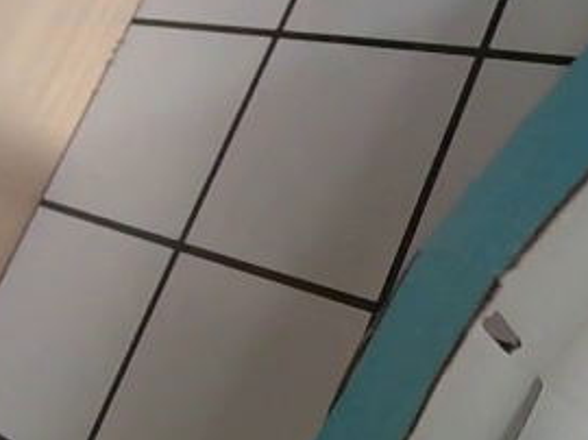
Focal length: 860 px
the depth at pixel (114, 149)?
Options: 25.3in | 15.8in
15.8in
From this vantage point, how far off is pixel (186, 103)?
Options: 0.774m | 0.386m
0.386m
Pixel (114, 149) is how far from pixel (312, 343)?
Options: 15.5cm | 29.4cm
15.5cm
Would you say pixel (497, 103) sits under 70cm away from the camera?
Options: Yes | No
Yes
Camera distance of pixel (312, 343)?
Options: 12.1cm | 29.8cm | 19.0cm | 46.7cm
29.8cm
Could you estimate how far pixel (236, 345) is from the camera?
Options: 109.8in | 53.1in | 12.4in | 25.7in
12.4in
